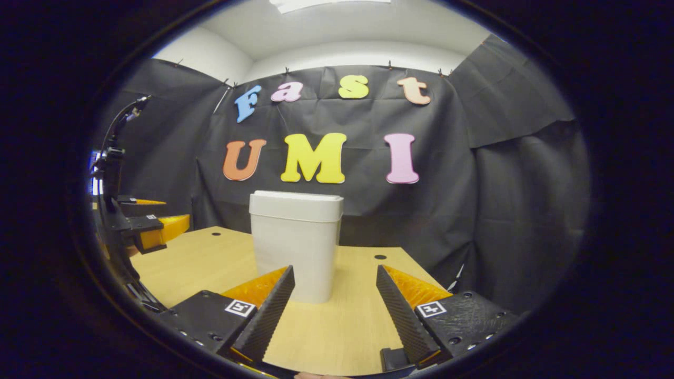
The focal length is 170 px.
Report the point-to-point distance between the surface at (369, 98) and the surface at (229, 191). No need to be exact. Measured in 3D, the distance from the surface at (369, 98) to the surface at (229, 191) is 1.06 metres.
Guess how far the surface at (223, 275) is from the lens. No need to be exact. The distance between the lens and the surface at (223, 275) is 0.37 metres.
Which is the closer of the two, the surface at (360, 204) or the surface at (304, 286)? Comparing the surface at (360, 204) with the surface at (304, 286), the nearer to the camera is the surface at (304, 286).
